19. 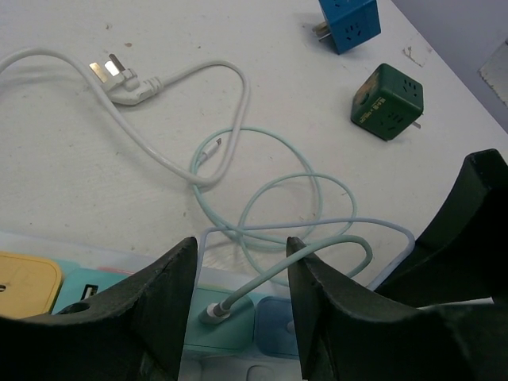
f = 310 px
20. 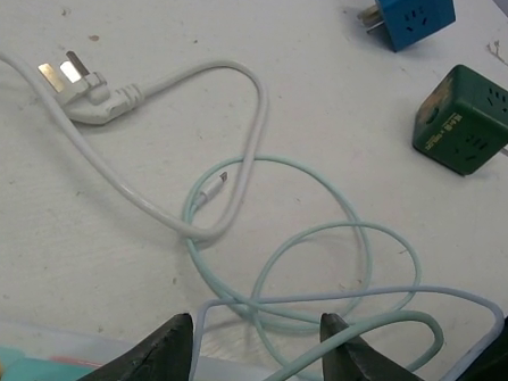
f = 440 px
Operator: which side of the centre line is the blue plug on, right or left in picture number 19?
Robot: Right
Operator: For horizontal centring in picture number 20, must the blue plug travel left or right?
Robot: Left
